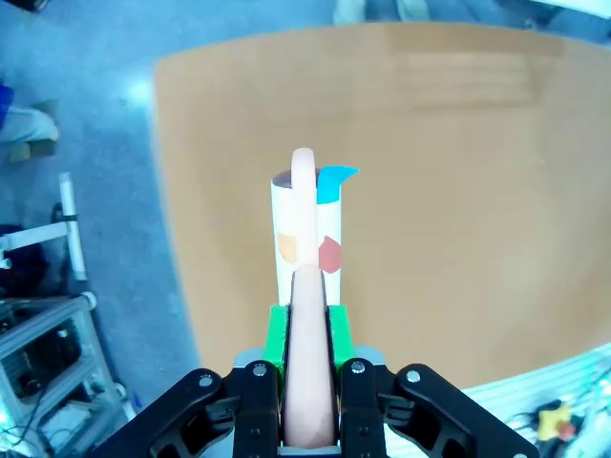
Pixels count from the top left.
From where the picture was taken, the surface at [281, 57] is about 450 millimeters away.
From the lens, the surface at [397, 91] is about 448 millimeters away.
The distance separating the surface at [77, 249] and the surface at [188, 206] is roughly 1242 millimeters.
With the surface at [320, 418] set to zero depth, the surface at [188, 206] sits at 392 millimeters.
The photo places the surface at [236, 18] at a depth of 1194 millimeters.
